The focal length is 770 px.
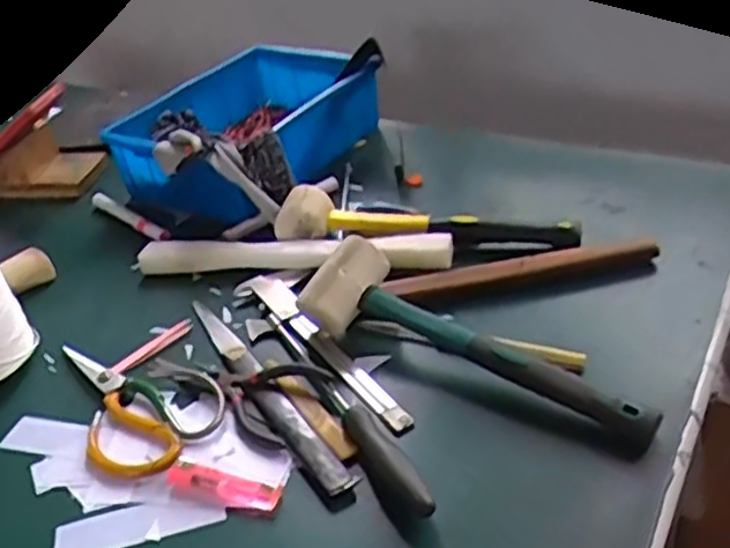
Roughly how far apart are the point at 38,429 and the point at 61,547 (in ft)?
0.41

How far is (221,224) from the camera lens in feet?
2.71

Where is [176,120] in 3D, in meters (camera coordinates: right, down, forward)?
(-0.224, -0.181, 0.917)

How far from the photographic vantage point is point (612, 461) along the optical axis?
1.677 ft

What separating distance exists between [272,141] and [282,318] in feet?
0.68

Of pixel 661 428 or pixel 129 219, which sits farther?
pixel 129 219

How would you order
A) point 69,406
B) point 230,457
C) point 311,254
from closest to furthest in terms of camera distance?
1. point 230,457
2. point 69,406
3. point 311,254

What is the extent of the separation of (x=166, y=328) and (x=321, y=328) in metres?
0.15

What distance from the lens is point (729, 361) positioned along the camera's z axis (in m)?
1.32

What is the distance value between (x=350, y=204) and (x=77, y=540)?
1.468 ft

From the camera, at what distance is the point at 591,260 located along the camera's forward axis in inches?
26.83

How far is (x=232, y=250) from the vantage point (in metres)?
0.73

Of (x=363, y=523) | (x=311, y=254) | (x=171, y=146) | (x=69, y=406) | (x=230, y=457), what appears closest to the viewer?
(x=363, y=523)

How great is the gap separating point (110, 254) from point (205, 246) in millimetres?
129

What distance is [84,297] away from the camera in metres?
0.74

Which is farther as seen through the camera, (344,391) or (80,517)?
(344,391)

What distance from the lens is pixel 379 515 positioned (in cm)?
49.4

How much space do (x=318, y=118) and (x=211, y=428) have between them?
37.6 centimetres

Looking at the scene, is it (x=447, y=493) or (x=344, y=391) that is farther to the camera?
(x=344, y=391)

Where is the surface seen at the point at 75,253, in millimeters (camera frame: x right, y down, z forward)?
(-306, -21, 819)

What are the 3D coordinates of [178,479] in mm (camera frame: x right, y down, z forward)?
(-127, 140, 529)

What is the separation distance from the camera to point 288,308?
0.67m

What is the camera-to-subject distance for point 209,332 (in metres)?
0.68
